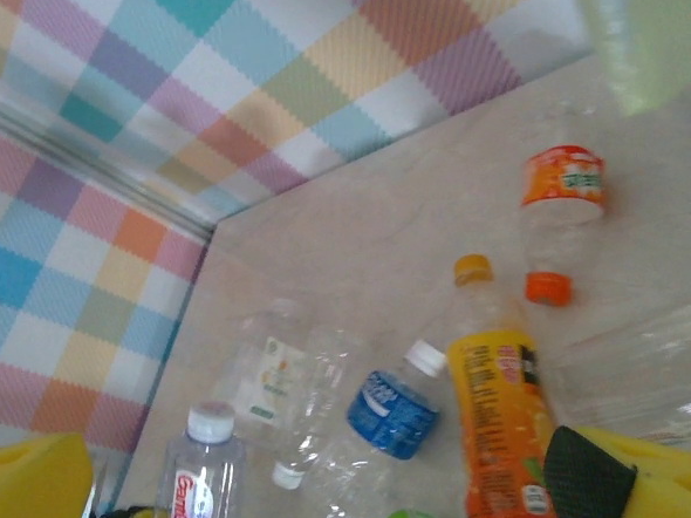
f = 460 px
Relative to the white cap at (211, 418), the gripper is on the right.
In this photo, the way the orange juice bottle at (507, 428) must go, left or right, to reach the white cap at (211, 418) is left.
